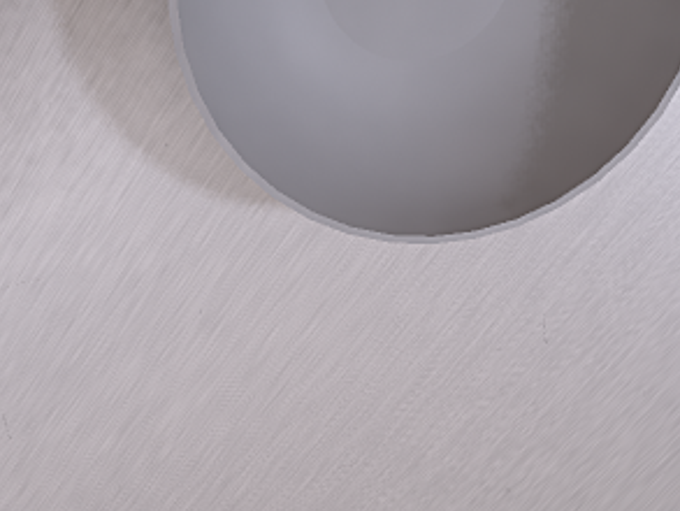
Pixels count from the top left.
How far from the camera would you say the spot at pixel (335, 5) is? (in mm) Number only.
422
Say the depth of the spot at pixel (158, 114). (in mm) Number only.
436
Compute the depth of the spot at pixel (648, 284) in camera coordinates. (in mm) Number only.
489
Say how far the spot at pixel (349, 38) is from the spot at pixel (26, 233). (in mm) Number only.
152
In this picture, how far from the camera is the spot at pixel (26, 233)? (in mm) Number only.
450
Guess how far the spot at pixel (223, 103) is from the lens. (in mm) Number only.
395
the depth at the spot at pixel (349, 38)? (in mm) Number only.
427
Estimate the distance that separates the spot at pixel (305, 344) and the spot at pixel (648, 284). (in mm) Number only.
149
